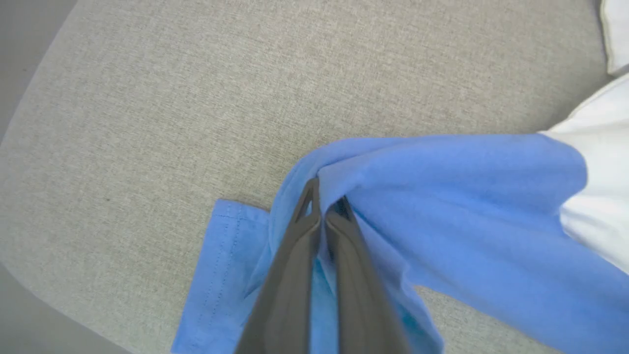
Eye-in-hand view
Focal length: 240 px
What's the depth of the point at (344, 104) in this frame?
[A] 0.090 m
[B] 0.174 m
Answer: [B] 0.174 m
Measure the point at (477, 96) to the point at (304, 78), straight line.
[A] 0.258 m
[B] 0.123 m
Answer: [B] 0.123 m
Give me the range from the camera to the point at (304, 78).
[A] 0.180 m
[B] 0.380 m
[C] 0.085 m
Answer: [A] 0.180 m
Tell me the distance from the camera to the point at (188, 293).
[A] 0.093 m
[B] 0.056 m
[C] 0.261 m
[D] 0.156 m
Answer: [D] 0.156 m
Say the depth of the point at (494, 71).
[A] 0.170 m
[B] 0.300 m
[C] 0.096 m
Answer: [A] 0.170 m
Tell me how far into the scene the point at (515, 103) sits, measured from the camera.
[A] 0.098 m
[B] 0.164 m
[C] 0.035 m
[D] 0.059 m
Answer: [B] 0.164 m
Tell me how far into the scene the point at (477, 96) sits, measured from the camera.
[A] 0.167 m
[B] 0.300 m
[C] 0.093 m
Answer: [A] 0.167 m
